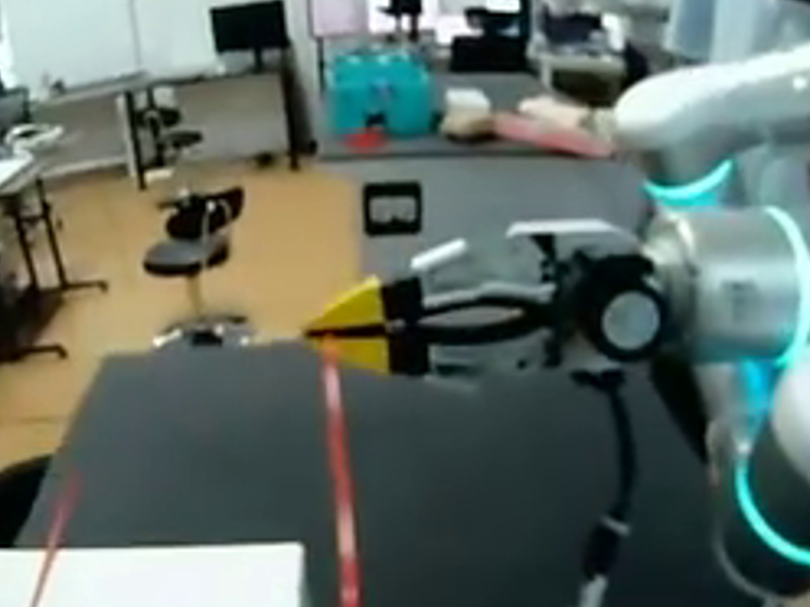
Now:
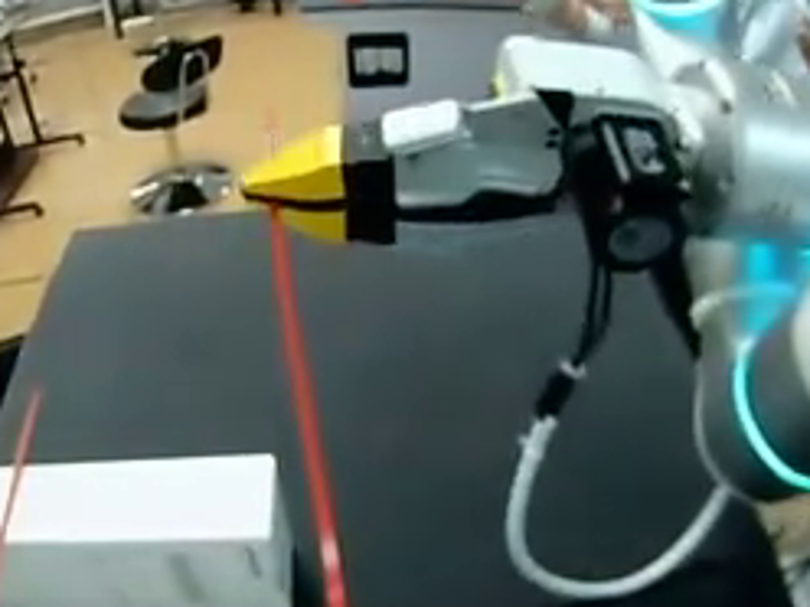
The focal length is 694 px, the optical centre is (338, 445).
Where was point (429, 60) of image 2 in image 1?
[440, 207]
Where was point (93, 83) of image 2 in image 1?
[117, 233]
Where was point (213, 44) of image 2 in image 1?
[235, 194]
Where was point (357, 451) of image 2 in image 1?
[379, 557]
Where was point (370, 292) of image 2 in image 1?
[390, 413]
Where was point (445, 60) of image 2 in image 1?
[456, 207]
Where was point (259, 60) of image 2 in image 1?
[278, 211]
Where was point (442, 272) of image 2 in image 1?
[458, 395]
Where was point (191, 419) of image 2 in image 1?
[217, 527]
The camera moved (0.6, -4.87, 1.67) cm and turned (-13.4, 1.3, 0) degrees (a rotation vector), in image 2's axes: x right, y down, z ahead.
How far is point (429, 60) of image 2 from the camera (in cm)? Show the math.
Match in image 1: (440, 207)
Lens distortion: too large to triangulate
Depth by eye ≈ 155.2 cm
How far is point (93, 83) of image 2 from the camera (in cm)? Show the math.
Match in image 1: (117, 233)
Lens distortion: too large to triangulate
Depth by eye ≈ 327.9 cm
